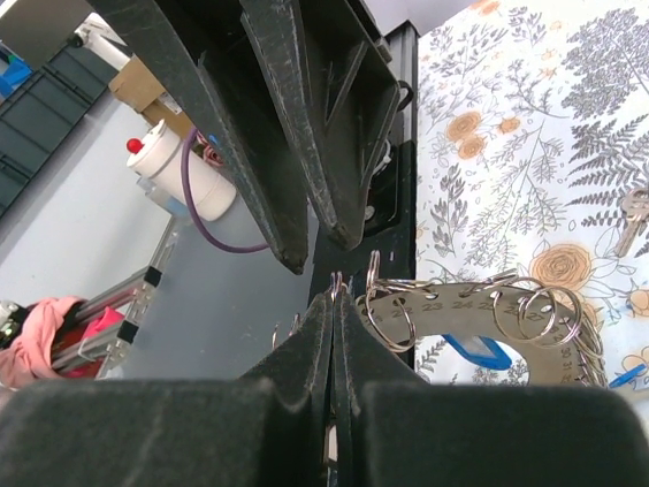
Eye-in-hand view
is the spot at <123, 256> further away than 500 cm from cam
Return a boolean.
false

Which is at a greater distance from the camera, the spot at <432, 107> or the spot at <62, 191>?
I think the spot at <62, 191>.

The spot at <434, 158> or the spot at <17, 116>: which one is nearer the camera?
The spot at <434, 158>, it seems.

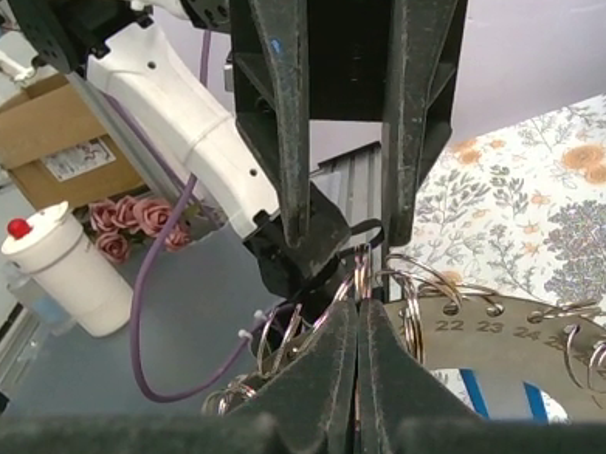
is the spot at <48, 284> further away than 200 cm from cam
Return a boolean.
false

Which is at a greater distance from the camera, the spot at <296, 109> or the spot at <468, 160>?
I think the spot at <468, 160>.

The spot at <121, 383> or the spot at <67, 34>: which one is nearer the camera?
The spot at <67, 34>, it seems.

